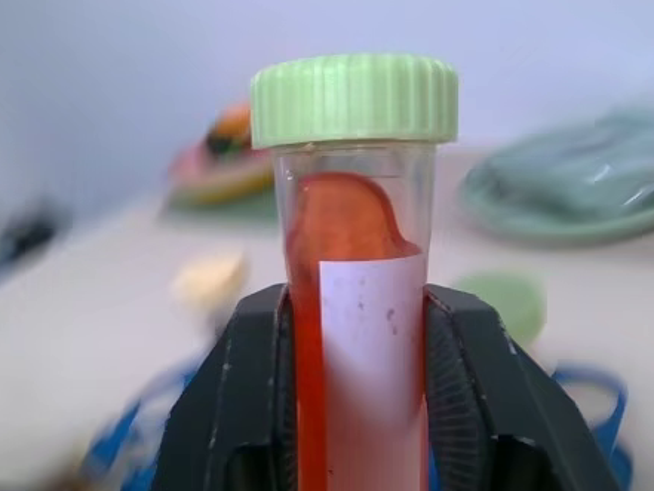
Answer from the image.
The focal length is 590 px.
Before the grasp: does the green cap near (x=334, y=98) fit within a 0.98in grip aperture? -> Yep
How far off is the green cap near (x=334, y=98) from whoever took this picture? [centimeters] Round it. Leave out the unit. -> 8
